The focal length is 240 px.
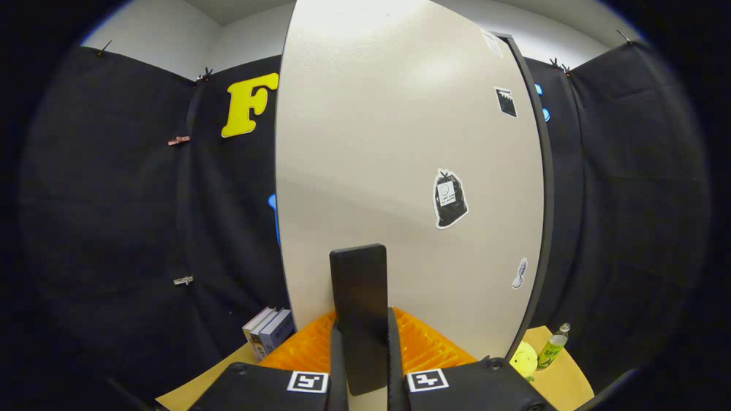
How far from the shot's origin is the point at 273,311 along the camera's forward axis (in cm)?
55.7

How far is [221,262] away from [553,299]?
148.3cm

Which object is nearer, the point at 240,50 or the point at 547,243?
the point at 547,243

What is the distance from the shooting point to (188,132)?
809 mm

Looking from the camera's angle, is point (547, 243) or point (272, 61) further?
point (272, 61)

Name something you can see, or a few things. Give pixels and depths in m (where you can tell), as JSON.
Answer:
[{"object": "flat black handle", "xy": [358, 301]}, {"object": "light wooden tabletop", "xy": [571, 386]}, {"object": "pale shoe cabinet door", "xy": [399, 156]}, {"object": "yellow-green ball", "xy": [523, 359], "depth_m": 0.382}, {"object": "small green bottle", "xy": [554, 346]}]

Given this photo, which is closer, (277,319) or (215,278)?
(277,319)

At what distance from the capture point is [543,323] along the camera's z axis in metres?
0.786

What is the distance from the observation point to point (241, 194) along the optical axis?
813 mm

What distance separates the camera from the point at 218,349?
0.778 meters

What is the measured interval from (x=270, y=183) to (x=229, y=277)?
48.7cm

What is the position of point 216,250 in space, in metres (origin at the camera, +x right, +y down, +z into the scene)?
(-0.610, 0.207, 0.826)

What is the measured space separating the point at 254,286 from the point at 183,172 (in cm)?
62.3

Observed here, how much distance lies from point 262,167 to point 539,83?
1222mm

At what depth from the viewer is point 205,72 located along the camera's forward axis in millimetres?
820

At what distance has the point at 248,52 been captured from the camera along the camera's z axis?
0.789 metres

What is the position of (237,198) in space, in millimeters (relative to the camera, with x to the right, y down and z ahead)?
(-485, -32, 816)

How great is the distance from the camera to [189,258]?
2.572 feet
